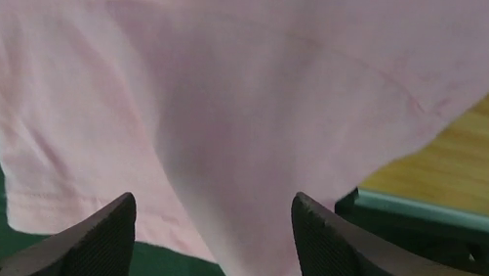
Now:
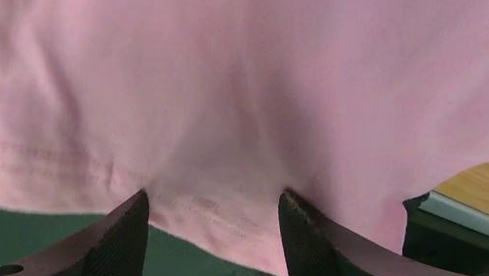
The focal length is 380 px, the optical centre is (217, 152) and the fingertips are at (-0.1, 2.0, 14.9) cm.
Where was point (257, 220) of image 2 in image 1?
[208, 227]
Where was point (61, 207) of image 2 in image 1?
[63, 228]
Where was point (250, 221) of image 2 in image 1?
[204, 228]
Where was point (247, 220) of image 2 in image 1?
[200, 228]
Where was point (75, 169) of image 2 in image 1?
[69, 203]
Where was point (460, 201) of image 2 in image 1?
[396, 195]
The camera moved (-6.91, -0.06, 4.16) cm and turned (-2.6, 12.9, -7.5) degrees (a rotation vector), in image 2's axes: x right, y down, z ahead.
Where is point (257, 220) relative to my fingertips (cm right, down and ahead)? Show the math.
Same point in image 1: (208, 227)
Lens distortion: small
Corrected for the turn = (208, 227) rotated by (2.6, -12.9, 7.5) degrees = (112, 204)
Shift in x = 112 - 257 = -145 px
Pixels from centre = 112 - 217 = -105 px
Depth = (focal length * move right - pixels from centre * move ahead) / shift = (380 * (-6.91) - (-105) * 4.16) / (-145) = (-2625.8 - (-436.8)) / (-145) = -2189 / (-145) = 15.1 cm
Right of the camera = (x - centre x) * depth / focal length = (257 - 217) * 15.1 / 380 = 1.6 cm
Down from the camera = (y - centre y) * depth / focal length = (220 - 152) * 15.1 / 380 = 2.7 cm
From the fingertips = (right, down, depth) - fingertips = (1.6, 2.7, 15.1) - (-0.1, 2.0, 14.9) = (1.7, 0.7, 0.2) cm
Would the fingertips close on that exact spot? yes
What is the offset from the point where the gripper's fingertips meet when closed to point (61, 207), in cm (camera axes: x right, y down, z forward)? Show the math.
Same point in image 1: (63, 228)
Lens distortion: small
Corrected for the turn = (63, 228) rotated by (2.6, -12.9, 7.5) degrees = (-56, 190)
Shift in x = -56 - 61 = -117 px
Pixels from centre = -56 - 217 = -273 px
Depth = (focal length * move right - pixels from centre * move ahead) / shift = (380 * (-6.91) - (-273) * 4.16) / (-117) = (-2625.8 - (-1135.68)) / (-117) = -1490.12 / (-117) = 12.7 cm
Right of the camera = (x - centre x) * depth / focal length = (61 - 217) * 12.7 / 380 = -5.2 cm
Down from the camera = (y - centre y) * depth / focal length = (207 - 152) * 12.7 / 380 = 1.8 cm
From the fingertips = (right, down, depth) - fingertips = (-5.2, 1.8, 12.7) - (-0.1, 2.0, 14.9) = (-5.1, -0.2, -2.2) cm
Would the fingertips close on that exact spot? no
